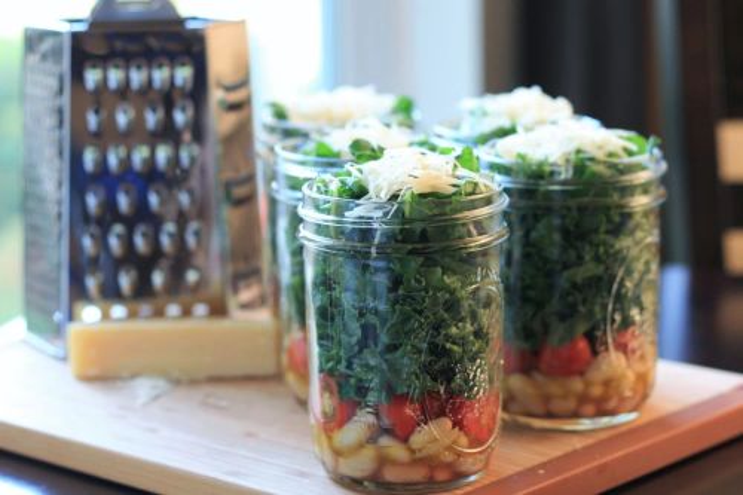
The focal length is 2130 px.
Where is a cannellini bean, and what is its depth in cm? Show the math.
Position in the image: (406, 473)
Opposite edges: (382, 473), (430, 471)
Apparent size = sqrt((430 - 382)^2 + (473 - 471)^2) = 48 px
True size ≈ 2.0 cm
Distance = focal length * true size / apparent size = 2130 * 2.0 / 48 = 88.8 cm
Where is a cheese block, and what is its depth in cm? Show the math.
Position in the image: (176, 348)
Opposite edges: (69, 350), (278, 345)
Apparent size = sqrt((278 - 69)^2 + (350 - 345)^2) = 209 px
True size ≈ 10.8 cm
Distance = focal length * true size / apparent size = 2130 * 10.8 / 209 = 110.1 cm
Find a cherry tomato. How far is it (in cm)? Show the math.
Position in the image: (566, 357)
Opposite edges: (538, 366), (590, 351)
Apparent size = sqrt((590 - 538)^2 + (366 - 351)^2) = 54 px
True size ≈ 2.5 cm
Distance = focal length * true size / apparent size = 2130 * 2.5 / 54 = 98.6 cm
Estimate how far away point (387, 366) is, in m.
0.900
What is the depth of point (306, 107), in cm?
111.3
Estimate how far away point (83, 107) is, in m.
1.112
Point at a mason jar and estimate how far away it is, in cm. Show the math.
Position in the image: (403, 336)
Opposite edges: (403, 202), (406, 491)
Apparent size = sqrt((406 - 403)^2 + (491 - 202)^2) = 289 px
True size ≈ 12.3 cm
Distance = focal length * true size / apparent size = 2130 * 12.3 / 289 = 90.7 cm
